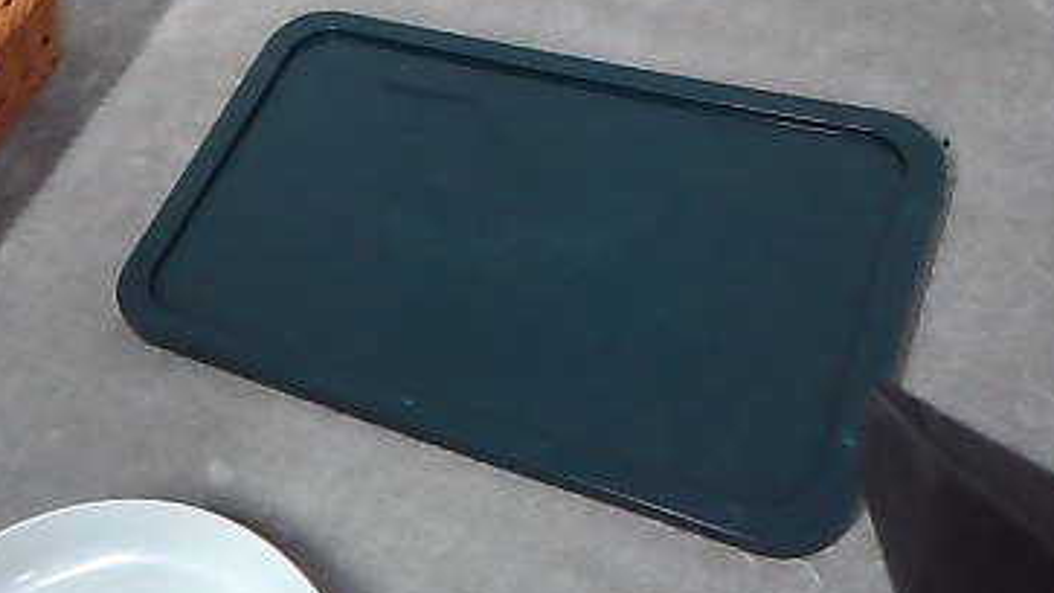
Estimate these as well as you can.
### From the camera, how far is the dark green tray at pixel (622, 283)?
17.5in

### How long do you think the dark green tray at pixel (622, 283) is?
10.6in

